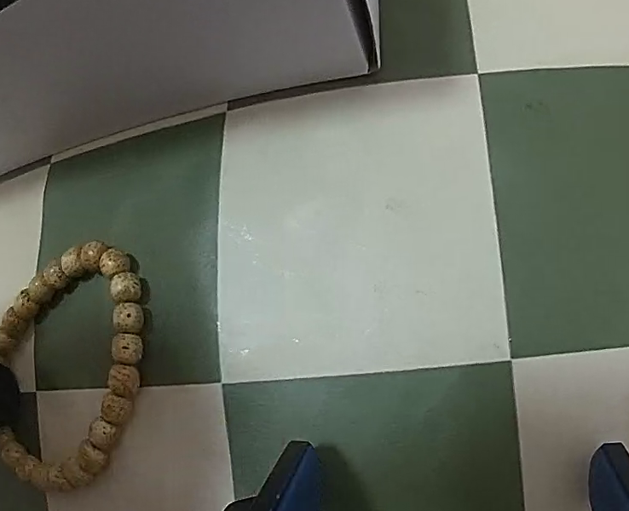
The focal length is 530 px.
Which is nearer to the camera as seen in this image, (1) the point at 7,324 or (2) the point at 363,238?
(2) the point at 363,238

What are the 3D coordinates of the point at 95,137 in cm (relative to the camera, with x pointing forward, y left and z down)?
(16.8, 7.7, -4.1)

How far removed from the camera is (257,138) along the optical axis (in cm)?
15.1

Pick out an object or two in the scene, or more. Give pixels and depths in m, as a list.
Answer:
- table (595,216): 0.119 m

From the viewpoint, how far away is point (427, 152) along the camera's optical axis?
135 mm

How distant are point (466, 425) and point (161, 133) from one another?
0.414 feet

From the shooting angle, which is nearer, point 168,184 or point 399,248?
point 399,248

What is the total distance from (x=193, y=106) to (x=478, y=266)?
9.8 centimetres

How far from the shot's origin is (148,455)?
0.138 meters

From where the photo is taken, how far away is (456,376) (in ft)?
0.392

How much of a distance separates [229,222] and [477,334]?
0.074m

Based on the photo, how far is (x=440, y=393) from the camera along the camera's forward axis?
0.120 meters

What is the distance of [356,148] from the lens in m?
0.141

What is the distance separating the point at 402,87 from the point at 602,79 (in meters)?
0.057

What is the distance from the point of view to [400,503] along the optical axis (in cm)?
11.6

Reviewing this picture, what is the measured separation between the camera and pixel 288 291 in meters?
0.137

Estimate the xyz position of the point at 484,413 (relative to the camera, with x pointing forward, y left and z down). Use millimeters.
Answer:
(115, -39, 37)
